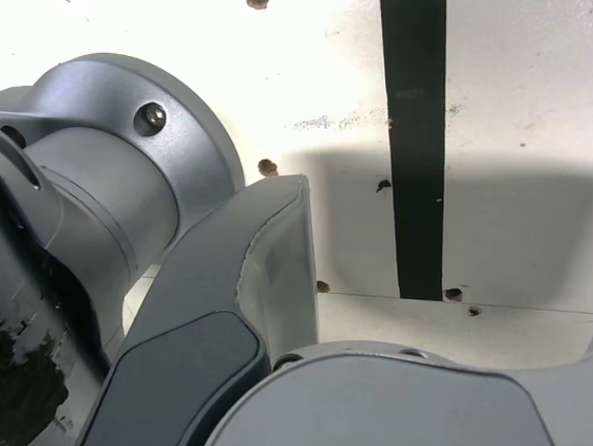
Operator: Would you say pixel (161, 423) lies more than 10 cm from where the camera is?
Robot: no
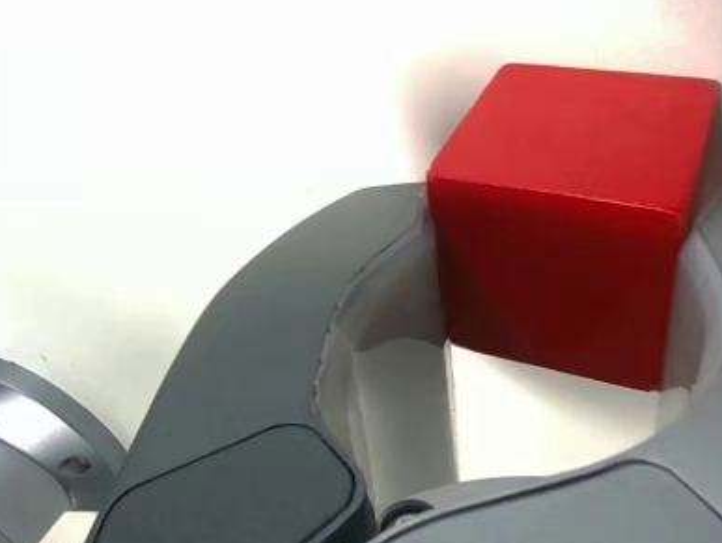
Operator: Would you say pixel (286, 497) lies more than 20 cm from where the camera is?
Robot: no
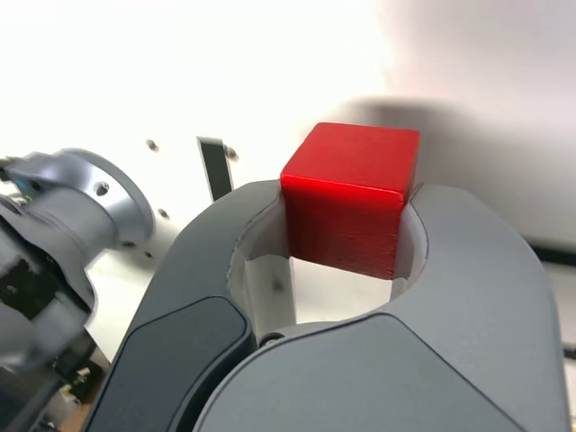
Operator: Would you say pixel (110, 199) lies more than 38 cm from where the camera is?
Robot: no
